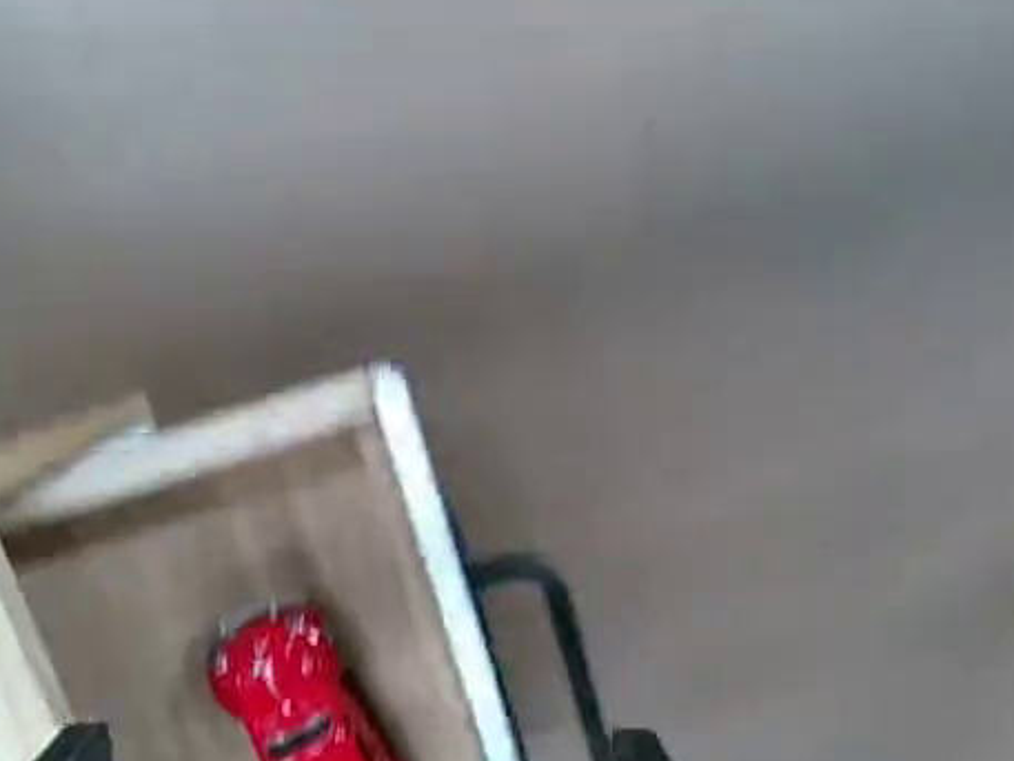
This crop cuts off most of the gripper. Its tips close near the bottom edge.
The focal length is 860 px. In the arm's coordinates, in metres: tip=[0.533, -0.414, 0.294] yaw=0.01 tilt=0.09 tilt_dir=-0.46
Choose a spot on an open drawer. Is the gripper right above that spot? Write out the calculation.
Open drawer: at (431, 582)
Where the gripper would land: (359, 467)
Offset right in the picture ≈ 0.024 m
Offset up in the picture ≈ -0.013 m
Picture right, in the arm's axes = (cos(yaw), sin(yaw)) = (cos(0.01), sin(0.01)) = (1.000, 0.010)
Picture up, in the arm's axes = (-sin(yaw), cos(yaw)) = (-0.010, 1.000)
Move = offset right · picture right + offset up · picture up = 0.024 · (1.000, 0.010) + (-0.013) · (-0.010, 1.000) = (0.024, -0.013) m
New position = tip + move = (0.533, -0.414) + (0.024, -0.013) = (0.557, -0.427) m
Distance to move = √(0.024² + (-0.013)²) = 0.027 m
Lined up (within 0.02 m)? 0.027 ≥ 0.02, so no
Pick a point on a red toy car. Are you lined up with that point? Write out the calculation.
Red toy car: at (313, 739)
Where the gripper would land: (359, 467)
Offset right in the picture ≈ -0.019 m
Offset up in the picture ≈ -0.079 m
Picture right, in the arm's axes = (cos(yaw), sin(yaw)) = (cos(0.01), sin(0.01)) = (1.000, 0.010)
Picture up, in the arm's axes = (-sin(yaw), cos(yaw)) = (-0.010, 1.000)
Move = offset right · picture right + offset up · picture up = -0.019 · (1.000, 0.010) + (-0.079) · (-0.010, 1.000) = (-0.018, -0.079) m
New position = tip + move = (0.533, -0.414) + (-0.018, -0.079) = (0.515, -0.493) m
Distance to move = √((-0.018)² + (-0.079)²) = 0.081 m
Lined up (within 0.02 m)? 0.081 ≥ 0.02, so no
